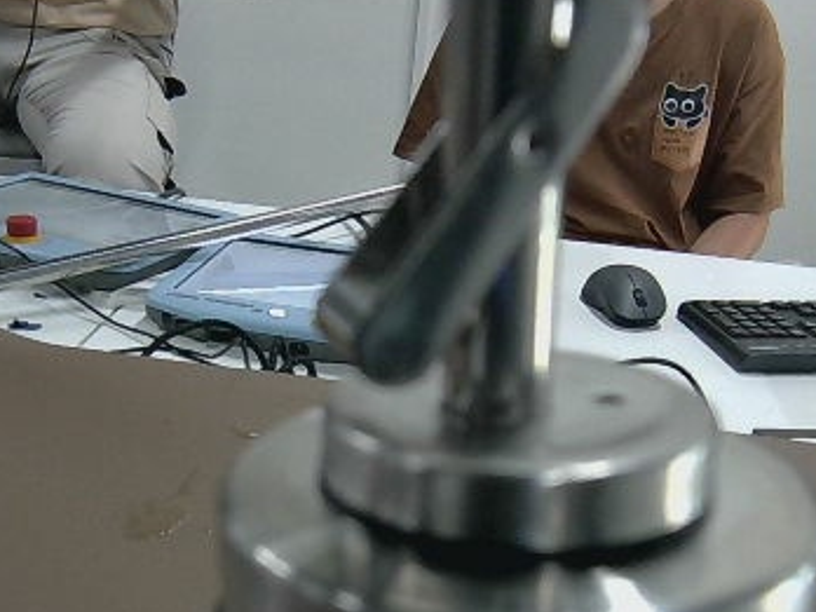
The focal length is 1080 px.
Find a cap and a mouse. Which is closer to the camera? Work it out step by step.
Cap: at (519, 575), depth ≈ 19.4 cm
Mouse: at (622, 294), depth ≈ 104.7 cm
Comparison: 19.4 < 104.7
Answer: cap
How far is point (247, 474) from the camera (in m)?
0.236
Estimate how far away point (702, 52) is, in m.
1.473
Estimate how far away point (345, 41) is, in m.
2.352
